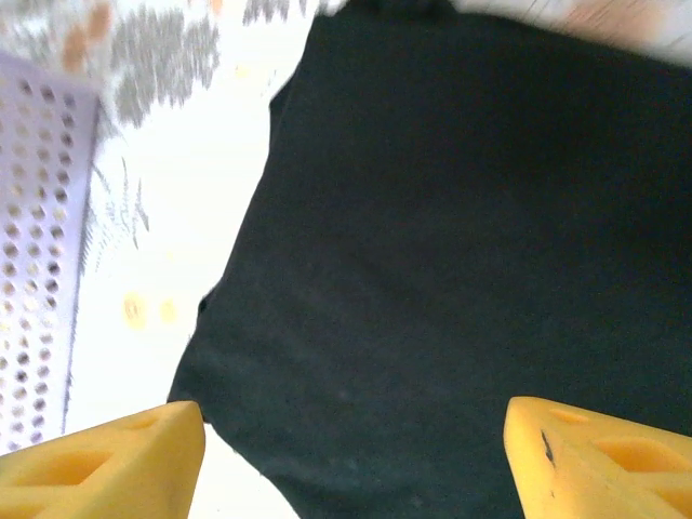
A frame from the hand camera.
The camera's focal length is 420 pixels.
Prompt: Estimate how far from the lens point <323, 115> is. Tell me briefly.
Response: About 20.3 centimetres from the camera.

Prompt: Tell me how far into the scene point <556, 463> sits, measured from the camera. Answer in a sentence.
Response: I'd estimate 7.2 centimetres.

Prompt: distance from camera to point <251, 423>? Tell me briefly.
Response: Around 22.5 centimetres.

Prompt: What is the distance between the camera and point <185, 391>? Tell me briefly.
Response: 23.5 centimetres or so.

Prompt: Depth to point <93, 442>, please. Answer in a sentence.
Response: The camera is 7.1 centimetres from point <93, 442>.

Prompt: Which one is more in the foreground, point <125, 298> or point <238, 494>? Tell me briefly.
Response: Point <238, 494>, it seems.

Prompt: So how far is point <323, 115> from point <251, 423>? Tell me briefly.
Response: Somewhere around 16.4 centimetres.

